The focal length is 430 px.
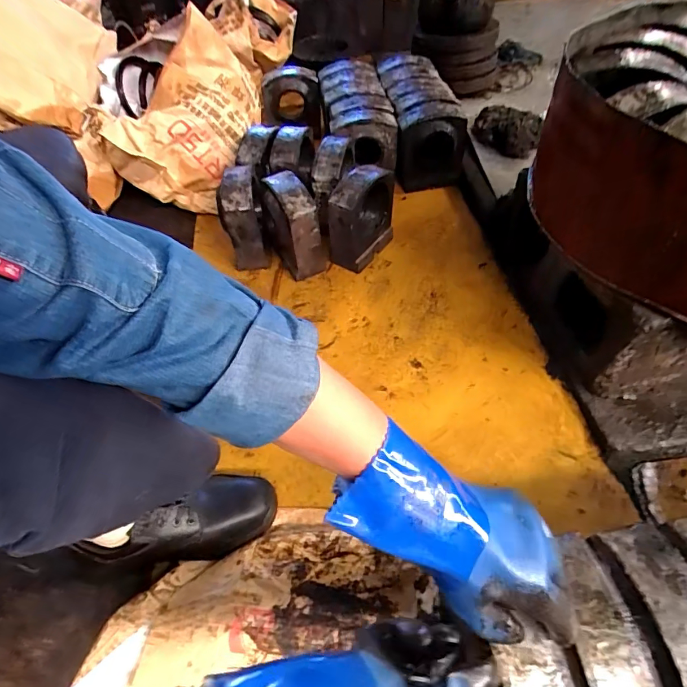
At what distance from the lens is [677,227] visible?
18.38 inches

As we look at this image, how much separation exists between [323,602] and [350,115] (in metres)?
1.066

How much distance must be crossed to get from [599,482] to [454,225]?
61.4 centimetres

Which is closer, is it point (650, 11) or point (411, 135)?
point (650, 11)

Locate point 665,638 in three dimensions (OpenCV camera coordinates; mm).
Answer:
(274, 251, 369)

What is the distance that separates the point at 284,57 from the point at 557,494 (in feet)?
5.639

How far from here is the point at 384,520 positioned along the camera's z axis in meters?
0.315

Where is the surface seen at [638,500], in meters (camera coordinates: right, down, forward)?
(0.413, 0.220, 0.603)

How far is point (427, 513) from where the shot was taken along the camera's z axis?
318mm

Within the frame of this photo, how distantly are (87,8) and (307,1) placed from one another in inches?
36.72

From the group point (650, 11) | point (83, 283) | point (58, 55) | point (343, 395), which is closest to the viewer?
point (83, 283)

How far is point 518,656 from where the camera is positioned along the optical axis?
1.221 ft

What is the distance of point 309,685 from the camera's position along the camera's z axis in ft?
1.066

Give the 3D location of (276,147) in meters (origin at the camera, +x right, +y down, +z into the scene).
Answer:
(-0.152, -0.448, 0.978)

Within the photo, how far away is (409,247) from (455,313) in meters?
0.222

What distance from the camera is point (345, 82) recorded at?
1236mm

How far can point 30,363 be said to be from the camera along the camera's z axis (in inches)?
8.99

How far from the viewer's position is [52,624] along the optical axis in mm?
562

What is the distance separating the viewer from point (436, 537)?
32.1 centimetres

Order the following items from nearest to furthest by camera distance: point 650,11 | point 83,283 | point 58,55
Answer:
1. point 83,283
2. point 650,11
3. point 58,55

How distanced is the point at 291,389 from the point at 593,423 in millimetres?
566

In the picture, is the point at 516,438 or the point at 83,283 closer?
the point at 83,283

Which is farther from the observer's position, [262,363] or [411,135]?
[411,135]
